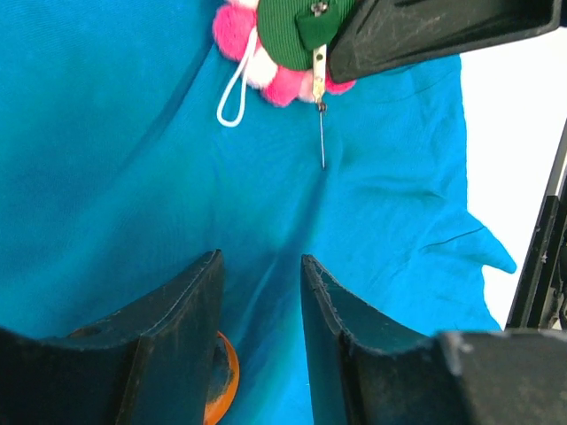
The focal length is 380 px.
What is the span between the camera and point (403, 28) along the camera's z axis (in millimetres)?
145

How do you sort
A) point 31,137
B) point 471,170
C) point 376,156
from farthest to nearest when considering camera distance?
1. point 471,170
2. point 376,156
3. point 31,137

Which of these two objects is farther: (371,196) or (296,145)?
(371,196)

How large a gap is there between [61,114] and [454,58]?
0.225 meters

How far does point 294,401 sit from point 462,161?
18.4cm

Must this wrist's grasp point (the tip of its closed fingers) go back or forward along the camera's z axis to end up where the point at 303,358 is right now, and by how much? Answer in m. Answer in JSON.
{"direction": "forward", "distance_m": 0.026}

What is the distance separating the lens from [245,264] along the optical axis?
0.507 ft

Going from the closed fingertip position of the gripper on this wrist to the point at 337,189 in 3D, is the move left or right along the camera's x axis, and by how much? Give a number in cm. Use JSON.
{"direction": "right", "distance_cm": 3.5}

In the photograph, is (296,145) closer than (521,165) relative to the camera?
Yes

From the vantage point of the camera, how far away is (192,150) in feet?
0.463

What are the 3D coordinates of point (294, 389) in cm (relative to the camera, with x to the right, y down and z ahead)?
(0.5, 8.0, 17.2)

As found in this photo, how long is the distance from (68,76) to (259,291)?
10.3cm

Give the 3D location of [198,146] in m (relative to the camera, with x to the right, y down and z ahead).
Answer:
(-0.032, -0.025, 0.142)

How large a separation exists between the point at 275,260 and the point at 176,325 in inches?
3.34

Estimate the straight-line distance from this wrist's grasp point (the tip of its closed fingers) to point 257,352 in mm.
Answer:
41

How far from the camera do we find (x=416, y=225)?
0.723ft

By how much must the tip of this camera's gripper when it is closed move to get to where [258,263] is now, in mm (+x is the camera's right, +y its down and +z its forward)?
(-1, 2, 9)

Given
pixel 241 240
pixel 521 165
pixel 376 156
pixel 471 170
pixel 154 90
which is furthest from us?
pixel 521 165

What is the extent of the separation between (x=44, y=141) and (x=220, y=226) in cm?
6.5

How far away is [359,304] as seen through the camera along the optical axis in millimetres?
94

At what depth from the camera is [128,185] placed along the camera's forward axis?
0.128 m

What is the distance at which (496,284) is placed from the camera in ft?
0.998

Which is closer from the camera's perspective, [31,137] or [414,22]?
[31,137]

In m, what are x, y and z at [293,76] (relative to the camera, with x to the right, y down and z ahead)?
(0.004, -0.053, 0.150)

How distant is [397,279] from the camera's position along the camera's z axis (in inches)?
8.51

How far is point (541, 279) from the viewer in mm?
358

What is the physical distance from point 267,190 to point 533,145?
0.302 meters
